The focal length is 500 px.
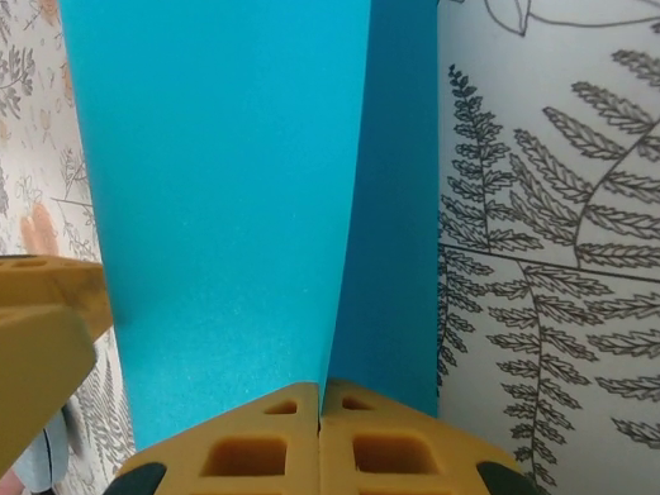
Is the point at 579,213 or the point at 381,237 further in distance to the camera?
the point at 381,237

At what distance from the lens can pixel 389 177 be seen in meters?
0.085

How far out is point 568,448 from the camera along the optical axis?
7.8 cm

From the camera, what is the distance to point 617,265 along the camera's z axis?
0.066 meters

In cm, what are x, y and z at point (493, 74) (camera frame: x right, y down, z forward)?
(2.4, -2.5, 7.1)

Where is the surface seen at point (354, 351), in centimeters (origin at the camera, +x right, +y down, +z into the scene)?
(0.5, 2.0, 9.8)

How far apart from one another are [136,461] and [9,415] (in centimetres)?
4.7

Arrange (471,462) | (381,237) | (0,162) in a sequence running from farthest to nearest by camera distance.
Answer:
(0,162) → (381,237) → (471,462)

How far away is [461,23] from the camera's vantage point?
0.073 meters

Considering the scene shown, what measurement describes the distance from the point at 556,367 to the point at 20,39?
0.261m

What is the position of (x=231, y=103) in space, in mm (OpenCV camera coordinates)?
(-21, -30, 103)

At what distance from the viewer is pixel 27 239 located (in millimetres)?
308

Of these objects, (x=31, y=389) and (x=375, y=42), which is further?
(x=31, y=389)

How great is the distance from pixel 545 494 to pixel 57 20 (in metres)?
0.218

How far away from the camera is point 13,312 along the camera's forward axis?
101 millimetres

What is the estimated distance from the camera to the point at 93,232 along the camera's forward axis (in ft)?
0.703

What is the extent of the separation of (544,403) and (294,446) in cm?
3.9

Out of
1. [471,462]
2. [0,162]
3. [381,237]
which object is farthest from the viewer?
[0,162]

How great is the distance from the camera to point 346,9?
0.080m

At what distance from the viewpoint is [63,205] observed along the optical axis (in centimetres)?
23.6

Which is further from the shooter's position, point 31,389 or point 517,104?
point 31,389
